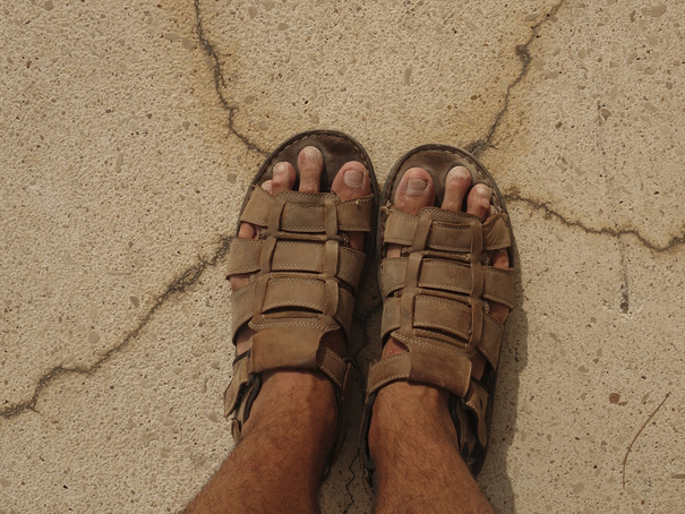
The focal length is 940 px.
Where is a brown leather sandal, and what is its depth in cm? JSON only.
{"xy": [443, 299], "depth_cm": 74.4}
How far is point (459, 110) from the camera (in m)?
0.77
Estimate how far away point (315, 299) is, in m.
0.74
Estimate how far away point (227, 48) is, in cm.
77.3
